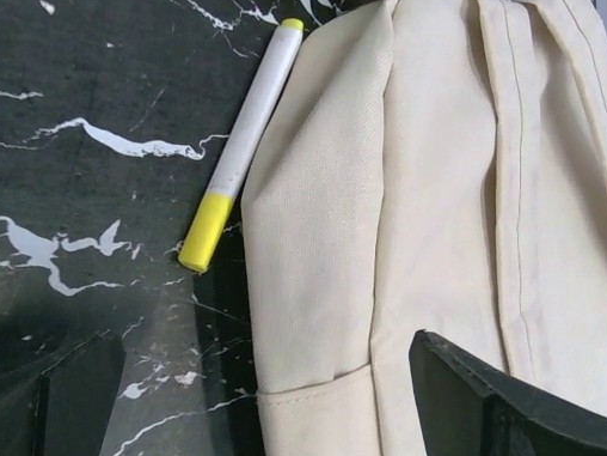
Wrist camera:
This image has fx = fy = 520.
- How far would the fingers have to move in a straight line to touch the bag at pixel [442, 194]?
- 131 mm
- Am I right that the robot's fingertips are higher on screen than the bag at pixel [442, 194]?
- no
